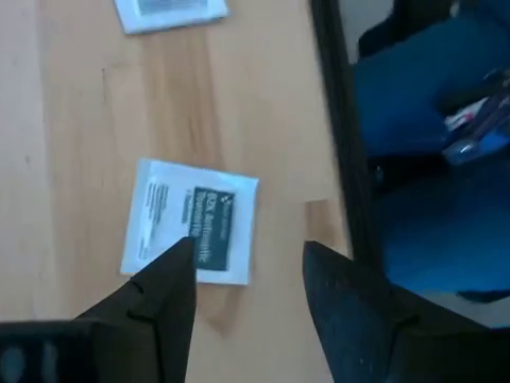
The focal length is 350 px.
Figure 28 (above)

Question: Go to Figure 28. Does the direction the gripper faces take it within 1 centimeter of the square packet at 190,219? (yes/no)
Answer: No.

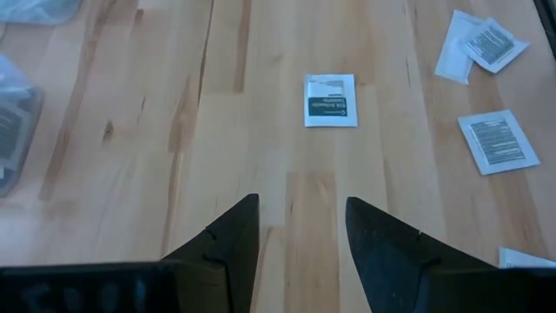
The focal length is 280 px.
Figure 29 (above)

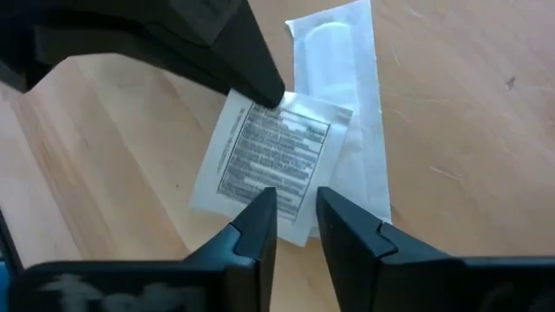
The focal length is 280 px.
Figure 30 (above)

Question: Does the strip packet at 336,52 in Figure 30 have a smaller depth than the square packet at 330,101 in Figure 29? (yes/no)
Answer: Yes.

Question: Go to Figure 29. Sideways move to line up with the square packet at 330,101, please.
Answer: Right by 3.7 centimeters.

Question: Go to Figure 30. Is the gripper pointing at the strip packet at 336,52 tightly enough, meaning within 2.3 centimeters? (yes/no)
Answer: No.

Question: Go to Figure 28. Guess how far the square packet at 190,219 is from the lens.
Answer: About 15.8 centimeters.

